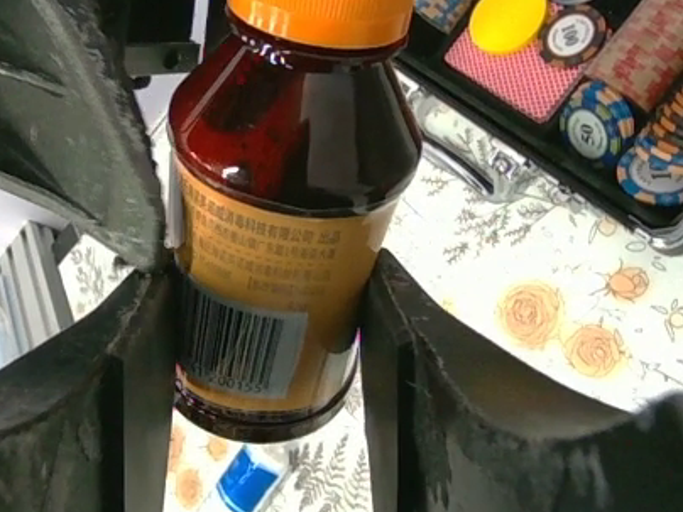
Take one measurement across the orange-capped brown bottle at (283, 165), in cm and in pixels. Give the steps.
Real size ≈ 3.9 cm
Opposite edges: (175, 162), (414, 169)
Size in the image = √((414 - 175)² + (169 - 162)²) = 239 px
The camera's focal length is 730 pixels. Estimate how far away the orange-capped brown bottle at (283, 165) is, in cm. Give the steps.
Depth = focal length × real size / size in the image = 730 × 3.9 / 239 = 11.9 cm
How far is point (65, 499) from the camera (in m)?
0.06
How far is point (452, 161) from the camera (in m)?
0.47
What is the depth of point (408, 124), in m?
0.12
